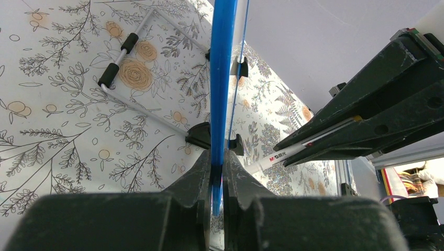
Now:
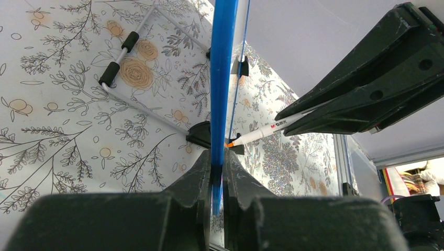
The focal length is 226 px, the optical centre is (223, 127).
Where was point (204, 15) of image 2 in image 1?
[203, 15]
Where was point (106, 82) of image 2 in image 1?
[105, 84]
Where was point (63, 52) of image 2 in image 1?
[62, 53]
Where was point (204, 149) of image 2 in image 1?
[204, 150]
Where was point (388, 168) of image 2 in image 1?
[386, 168]
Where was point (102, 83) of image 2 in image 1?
[102, 85]
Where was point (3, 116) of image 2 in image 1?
[2, 119]
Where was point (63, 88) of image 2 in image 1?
[62, 89]
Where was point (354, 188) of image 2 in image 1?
[353, 188]
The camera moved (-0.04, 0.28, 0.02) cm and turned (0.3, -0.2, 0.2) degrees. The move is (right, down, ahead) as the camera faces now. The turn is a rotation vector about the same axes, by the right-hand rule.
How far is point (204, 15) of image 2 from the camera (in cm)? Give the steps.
Match in image 1: (203, 15)
Lens distortion: small
Corrected for the turn = (203, 15) rotated by (-0.3, 0.2, -0.2) degrees = (203, 17)
Parallax in y = 17 − 15 = 2 px, too small to triangulate
Depth ≈ 37.6 cm
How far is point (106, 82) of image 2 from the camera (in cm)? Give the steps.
Match in image 1: (105, 84)
Lens distortion: small
Corrected for the turn = (105, 84) rotated by (-0.3, 0.2, -0.2) degrees = (106, 86)
Parallax in y = 86 − 82 = 4 px, too small to triangulate
Depth ≈ 21.2 cm
